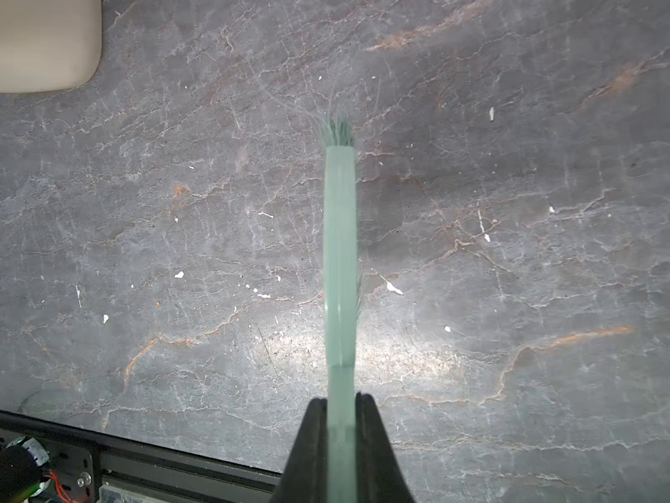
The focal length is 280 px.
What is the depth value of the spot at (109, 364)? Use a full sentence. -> The image puts the spot at (109, 364) at a depth of 13.2 inches.
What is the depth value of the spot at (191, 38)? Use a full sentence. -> The image puts the spot at (191, 38) at a depth of 10.7 inches.
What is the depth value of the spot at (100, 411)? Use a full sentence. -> The image puts the spot at (100, 411) at a depth of 13.6 inches.
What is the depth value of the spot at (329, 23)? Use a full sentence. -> The image puts the spot at (329, 23) at a depth of 9.4 inches.
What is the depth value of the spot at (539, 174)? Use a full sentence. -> The image puts the spot at (539, 174) at a depth of 8.3 inches.
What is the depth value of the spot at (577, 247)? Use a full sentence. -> The image puts the spot at (577, 247) at a depth of 8.2 inches.
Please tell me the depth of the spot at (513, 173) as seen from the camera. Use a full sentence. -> From the lens, the spot at (513, 173) is about 8.5 inches away.
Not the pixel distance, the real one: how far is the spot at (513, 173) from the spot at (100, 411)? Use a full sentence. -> The spot at (513, 173) and the spot at (100, 411) are 19.8 inches apart.
